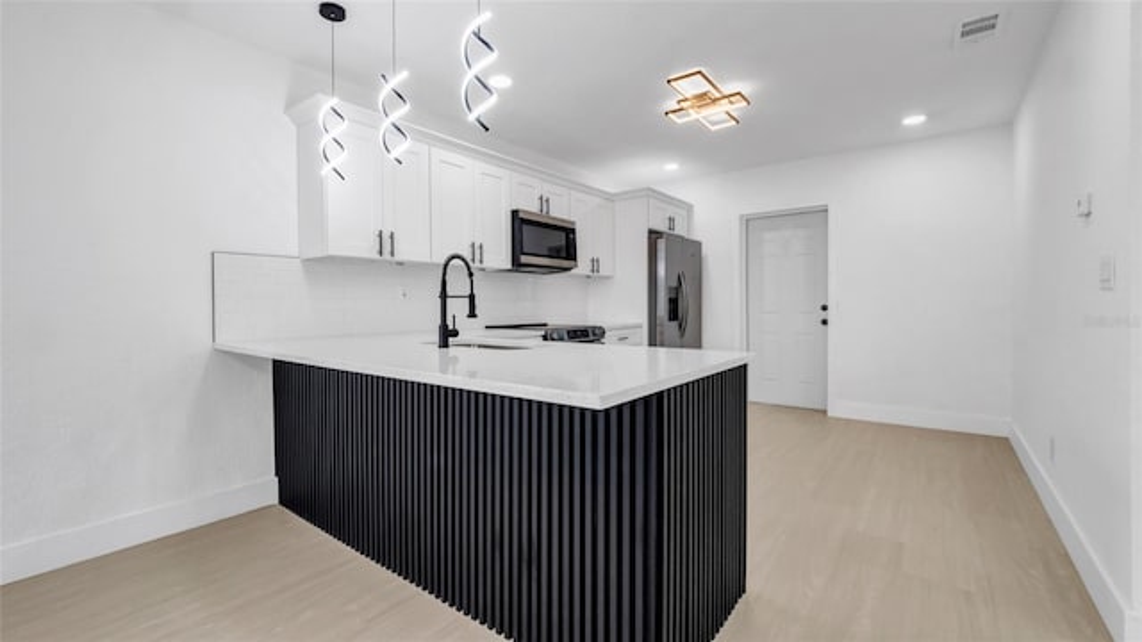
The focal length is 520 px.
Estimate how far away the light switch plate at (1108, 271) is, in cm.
182.3
